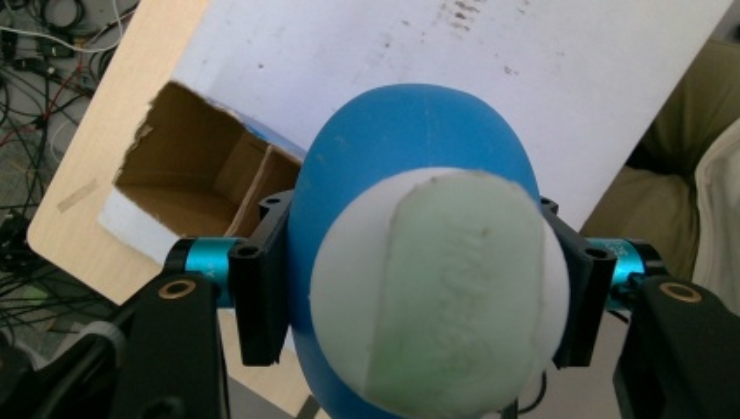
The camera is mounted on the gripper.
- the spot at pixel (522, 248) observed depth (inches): 2.4
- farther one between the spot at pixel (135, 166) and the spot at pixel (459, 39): spot at pixel (459, 39)
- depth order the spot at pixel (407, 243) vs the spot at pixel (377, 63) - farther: spot at pixel (377, 63)
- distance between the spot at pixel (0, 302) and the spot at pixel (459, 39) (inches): 63.0
